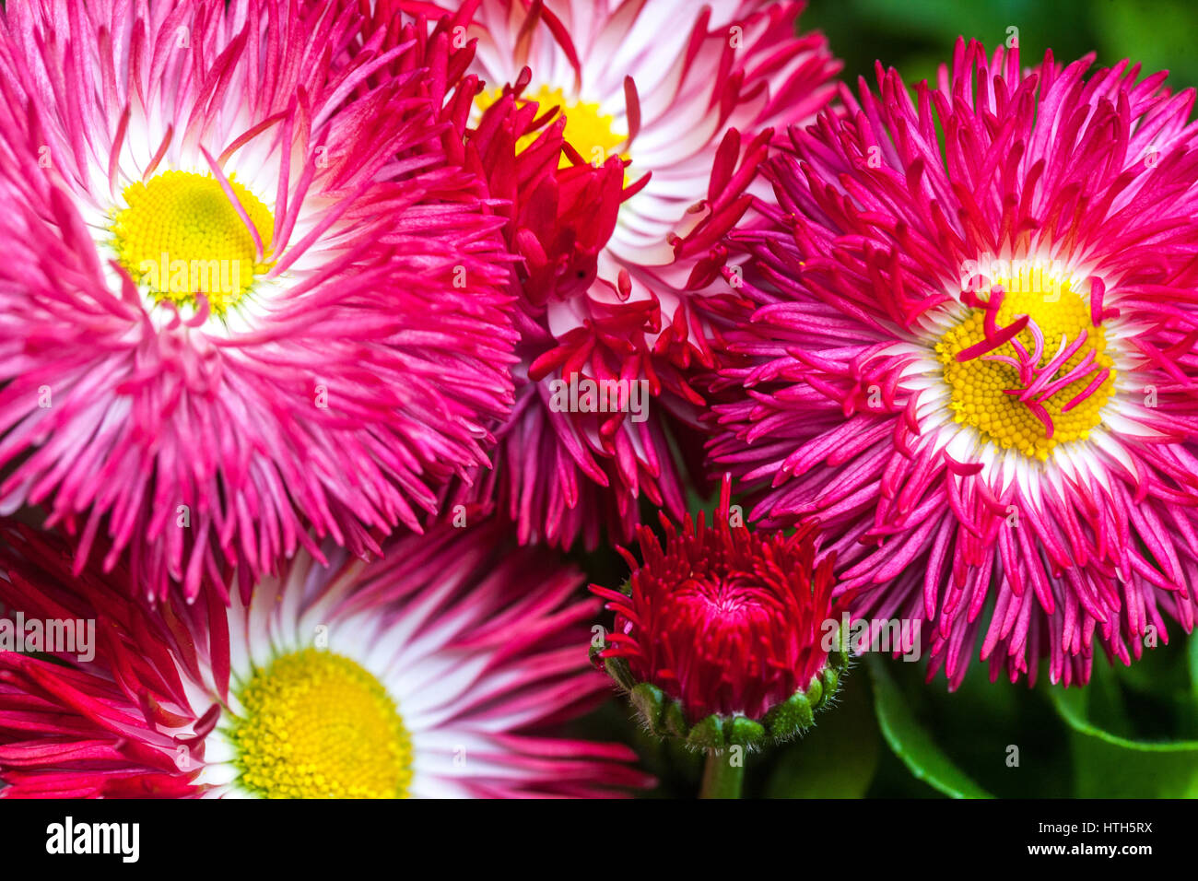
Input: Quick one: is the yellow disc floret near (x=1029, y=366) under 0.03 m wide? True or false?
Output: true
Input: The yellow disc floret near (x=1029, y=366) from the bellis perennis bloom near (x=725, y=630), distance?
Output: That's roughly 0.035 m.
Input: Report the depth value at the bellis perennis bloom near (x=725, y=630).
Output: It's 0.132 m away.
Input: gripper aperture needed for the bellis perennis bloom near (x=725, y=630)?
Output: The bellis perennis bloom near (x=725, y=630): about 0.020 m.
